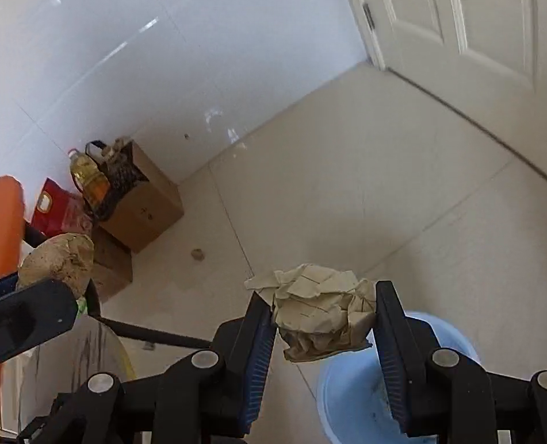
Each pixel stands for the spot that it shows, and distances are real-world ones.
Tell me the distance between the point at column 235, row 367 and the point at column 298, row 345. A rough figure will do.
My estimate is 0.03 meters.

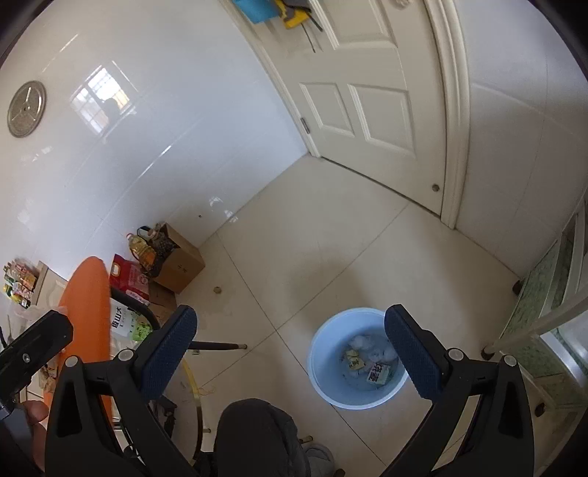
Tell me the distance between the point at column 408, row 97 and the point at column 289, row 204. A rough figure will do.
My estimate is 0.86 meters.

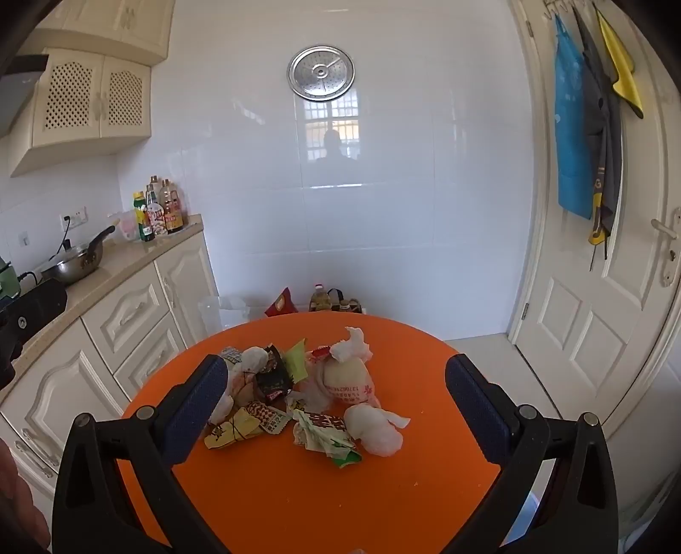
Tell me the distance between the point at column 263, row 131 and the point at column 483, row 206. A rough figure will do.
My estimate is 1.13 meters.

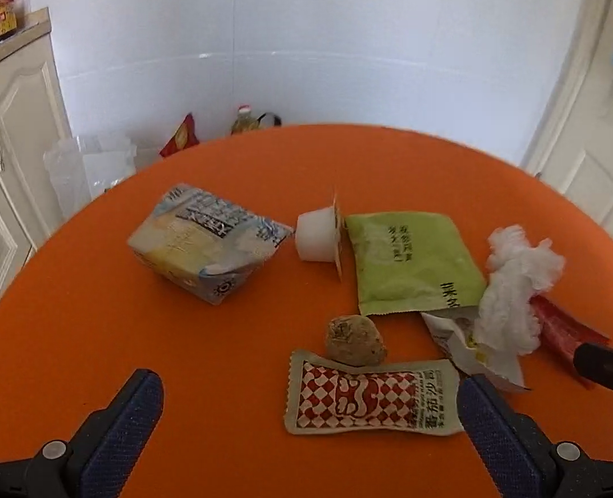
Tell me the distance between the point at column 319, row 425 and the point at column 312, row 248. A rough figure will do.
My estimate is 0.13 meters.

